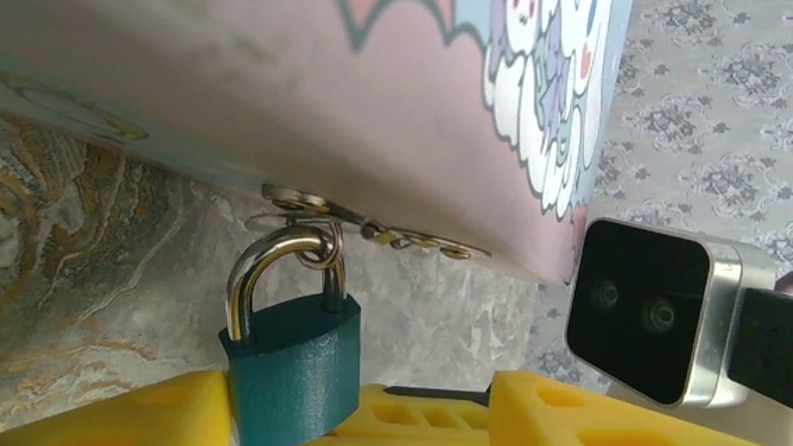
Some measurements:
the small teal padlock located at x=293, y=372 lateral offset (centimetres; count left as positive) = 1.0
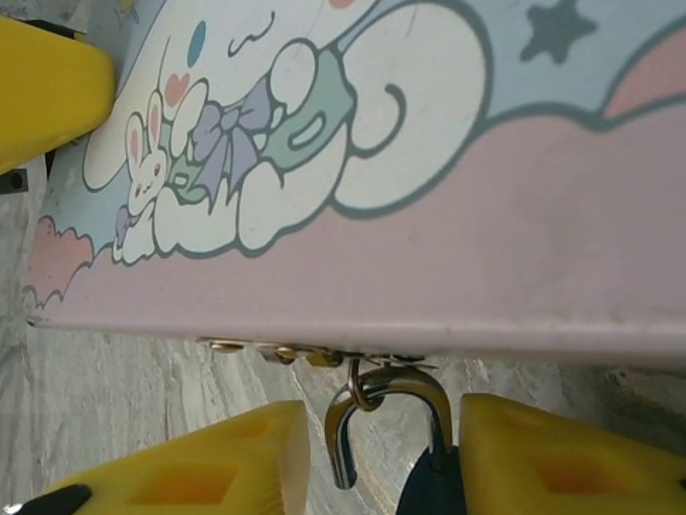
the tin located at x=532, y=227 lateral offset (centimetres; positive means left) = -0.9
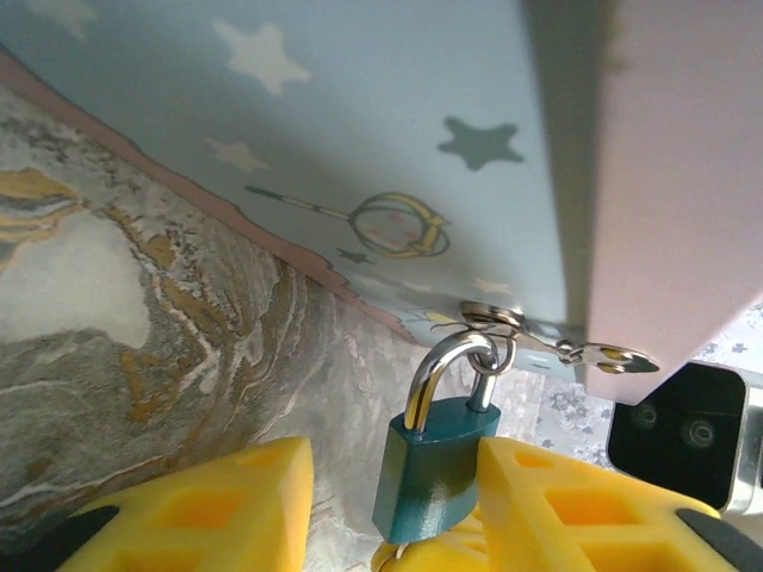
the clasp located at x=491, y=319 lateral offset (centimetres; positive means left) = -2.2
